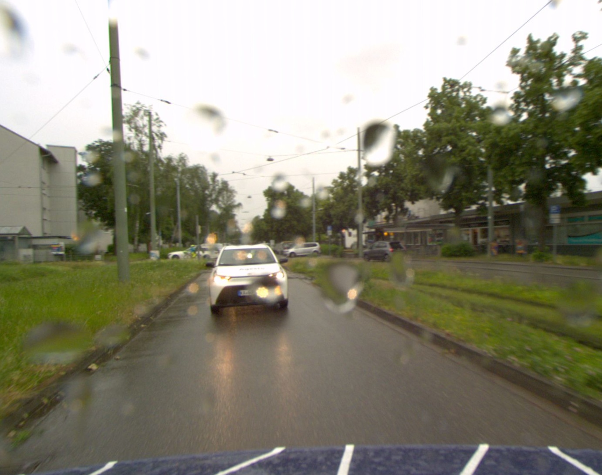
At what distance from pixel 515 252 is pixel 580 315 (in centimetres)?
2571

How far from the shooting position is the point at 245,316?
9.04 metres

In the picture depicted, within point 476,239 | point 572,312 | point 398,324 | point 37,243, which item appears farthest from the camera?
point 476,239

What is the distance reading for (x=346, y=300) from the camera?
9.87m

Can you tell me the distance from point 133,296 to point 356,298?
5.25m

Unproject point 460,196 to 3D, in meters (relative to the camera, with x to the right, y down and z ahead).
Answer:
(11.08, -2.79, 26.01)

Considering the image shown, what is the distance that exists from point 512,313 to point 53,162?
53.0 meters

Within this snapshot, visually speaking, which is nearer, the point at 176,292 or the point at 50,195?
the point at 176,292

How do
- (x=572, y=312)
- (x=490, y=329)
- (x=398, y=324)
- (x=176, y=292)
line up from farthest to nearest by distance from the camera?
1. (x=176, y=292)
2. (x=572, y=312)
3. (x=398, y=324)
4. (x=490, y=329)

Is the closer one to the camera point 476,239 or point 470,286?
point 470,286

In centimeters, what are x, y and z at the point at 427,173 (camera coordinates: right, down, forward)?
(906, -448, 2684)

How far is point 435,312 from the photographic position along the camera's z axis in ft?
25.3

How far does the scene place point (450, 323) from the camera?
6.68 metres

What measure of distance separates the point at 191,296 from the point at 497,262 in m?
17.6

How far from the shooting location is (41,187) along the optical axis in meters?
43.5

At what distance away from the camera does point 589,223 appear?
74.9ft

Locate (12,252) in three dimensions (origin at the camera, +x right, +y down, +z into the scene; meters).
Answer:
(-22.41, 1.29, 34.80)

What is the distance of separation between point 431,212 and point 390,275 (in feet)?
97.8

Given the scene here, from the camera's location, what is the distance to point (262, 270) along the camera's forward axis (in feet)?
30.5

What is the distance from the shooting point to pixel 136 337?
8.11m

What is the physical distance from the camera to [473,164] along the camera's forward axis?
24.8m

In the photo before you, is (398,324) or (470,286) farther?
(470,286)

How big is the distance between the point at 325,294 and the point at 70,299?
603cm
